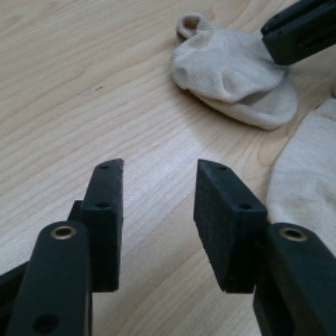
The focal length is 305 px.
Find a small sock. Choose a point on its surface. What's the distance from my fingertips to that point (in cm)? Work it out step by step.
Where the fingertips would meet: at (156, 188), depth ≈ 11.4 cm
Small sock: at (232, 69), depth ≈ 18.2 cm
Ahead = object depth − fingertip depth = 18.2 − 11.4 = 6.8 cm
Right of the fingertips ≈ 5.2 cm
Down from the fingertips ≈ -6.7 cm
Straight-line distance = √(ahead² + right² + down²) = √(6.8² + 5.2² + (-6.7)²) = 10.9 cm
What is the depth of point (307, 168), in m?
0.166
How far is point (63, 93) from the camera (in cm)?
20.2
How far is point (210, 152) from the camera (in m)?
0.176
